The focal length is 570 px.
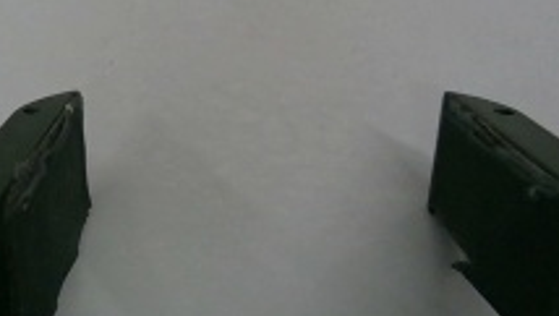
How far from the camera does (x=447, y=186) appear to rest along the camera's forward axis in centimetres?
9.4

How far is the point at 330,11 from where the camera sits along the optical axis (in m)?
0.127

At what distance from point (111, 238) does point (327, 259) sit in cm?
4.0

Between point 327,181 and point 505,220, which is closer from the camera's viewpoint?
point 505,220

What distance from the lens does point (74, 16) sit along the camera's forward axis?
12.0cm

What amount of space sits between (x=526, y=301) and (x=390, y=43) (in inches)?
2.55

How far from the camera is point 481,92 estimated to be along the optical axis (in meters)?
0.123

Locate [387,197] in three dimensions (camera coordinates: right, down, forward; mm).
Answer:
(20, 7, 113)

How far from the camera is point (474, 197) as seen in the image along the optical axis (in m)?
0.086

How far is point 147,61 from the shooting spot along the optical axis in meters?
0.118

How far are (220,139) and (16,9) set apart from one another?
2.20 inches

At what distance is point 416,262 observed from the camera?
10.9 centimetres

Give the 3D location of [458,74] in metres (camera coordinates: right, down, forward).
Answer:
(0.038, -0.018, 0.124)

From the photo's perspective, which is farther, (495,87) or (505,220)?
(495,87)

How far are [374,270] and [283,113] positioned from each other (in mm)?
34

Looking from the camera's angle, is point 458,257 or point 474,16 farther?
point 474,16

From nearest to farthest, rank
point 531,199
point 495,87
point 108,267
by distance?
1. point 531,199
2. point 108,267
3. point 495,87

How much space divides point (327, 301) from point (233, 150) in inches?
1.29

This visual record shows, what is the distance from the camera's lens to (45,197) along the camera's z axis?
0.072m

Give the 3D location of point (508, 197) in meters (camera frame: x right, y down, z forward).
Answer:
(0.029, 0.005, 0.078)

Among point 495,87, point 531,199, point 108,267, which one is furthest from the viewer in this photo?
point 495,87

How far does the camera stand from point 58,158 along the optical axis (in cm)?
7.6
